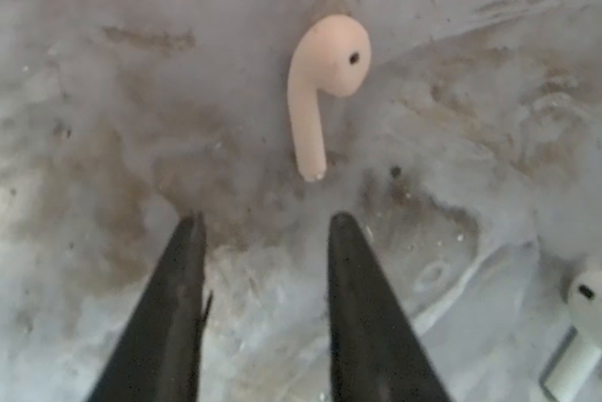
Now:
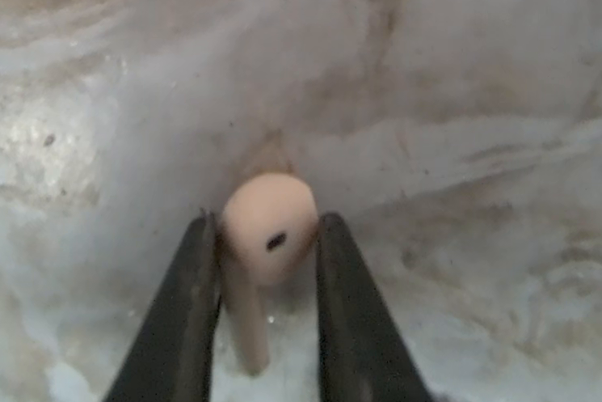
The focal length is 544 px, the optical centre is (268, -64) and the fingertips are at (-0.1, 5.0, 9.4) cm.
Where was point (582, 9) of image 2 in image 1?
out of view
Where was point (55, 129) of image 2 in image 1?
out of view
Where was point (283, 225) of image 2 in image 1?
[355, 47]
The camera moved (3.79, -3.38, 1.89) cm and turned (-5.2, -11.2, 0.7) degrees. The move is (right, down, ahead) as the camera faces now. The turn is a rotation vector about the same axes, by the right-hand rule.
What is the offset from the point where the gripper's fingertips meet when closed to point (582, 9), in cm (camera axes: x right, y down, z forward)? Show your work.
Same point in image 1: out of view, so can't triangulate
Depth: about 9.8 cm
Right of the camera = (x - centre x) * depth / focal length = (582 - 268) * 9.8 / 544 = 5.7 cm
Down from the camera = (y - centre y) * depth / focal length = (9 - (-64)) * 9.8 / 544 = 1.3 cm
Offset = (right, down, depth) - fingertips = (5.7, 1.3, 9.8) - (-0.1, 5.0, 9.4) = (5.8, -3.7, 0.4) cm
Is that point where the fingertips would close? no
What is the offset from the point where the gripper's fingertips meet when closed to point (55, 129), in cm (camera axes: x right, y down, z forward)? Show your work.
Same point in image 1: out of view, so can't triangulate
Depth: about 9.6 cm
Right of the camera: about -3.8 cm
Down from the camera: about 3.2 cm
Offset = (right, down, depth) - fingertips = (-3.8, 3.2, 9.6) - (-0.1, 5.0, 9.4) = (-3.7, -1.8, 0.2) cm
Is that point where the fingertips would close? maybe
